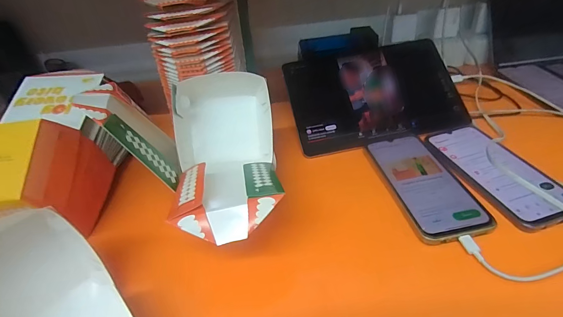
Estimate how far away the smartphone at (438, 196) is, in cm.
38.8
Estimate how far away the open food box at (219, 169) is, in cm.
36.2
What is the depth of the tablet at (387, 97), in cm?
49.1
